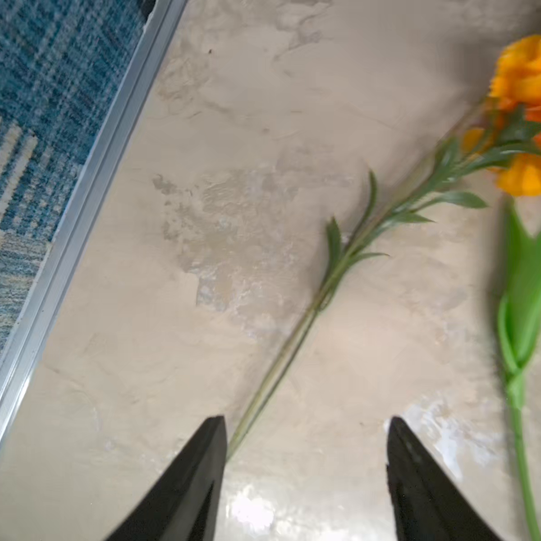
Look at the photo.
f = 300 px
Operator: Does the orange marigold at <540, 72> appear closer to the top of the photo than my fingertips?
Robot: yes
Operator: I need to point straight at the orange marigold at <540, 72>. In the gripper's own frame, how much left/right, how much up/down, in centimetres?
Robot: right 11.8 cm / up 9.9 cm
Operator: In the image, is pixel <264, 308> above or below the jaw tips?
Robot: above
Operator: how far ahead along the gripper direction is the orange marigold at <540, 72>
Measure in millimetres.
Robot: 106 mm
